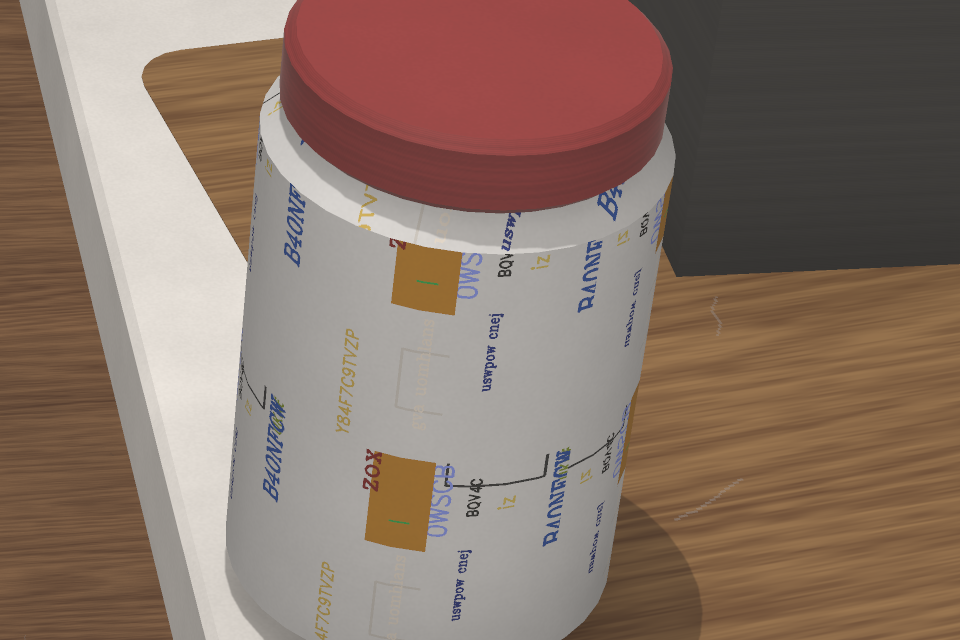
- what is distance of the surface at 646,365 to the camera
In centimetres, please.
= 75.4
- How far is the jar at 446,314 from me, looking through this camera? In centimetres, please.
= 61.1
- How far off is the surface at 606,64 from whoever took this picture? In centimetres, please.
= 61.9
